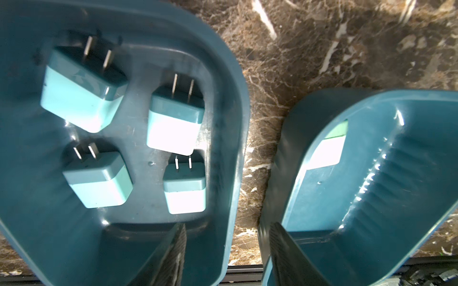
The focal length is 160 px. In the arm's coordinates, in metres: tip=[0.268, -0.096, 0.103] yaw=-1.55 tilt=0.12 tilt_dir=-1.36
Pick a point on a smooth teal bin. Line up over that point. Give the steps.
Smooth teal bin: pixel (360, 211)
Where the gripper would land: (217, 155)
Offset right in the image ~ 0.197 m
Offset up in the image ~ -0.096 m
Image right, in the arm's axes = (cos(yaw), sin(yaw)) = (cos(-1.55), sin(-1.55)) = (0.021, -1.000)
Image up, in the arm's axes = (-sin(yaw), cos(yaw)) = (1.000, 0.021)
Move = offset right * image right + offset up * image up = 0.197 * (0.021, -1.000) + (-0.096) * (1.000, 0.021) = (-0.092, -0.199) m
Target = tip + move = (0.268, -0.096) + (-0.092, -0.199) = (0.176, -0.295) m
Distance to move = sqrt((-0.092)**2 + (-0.199)**2) = 0.219 m
Lined up before moving (within 0.02 m)? 0.219 >= 0.02, so no
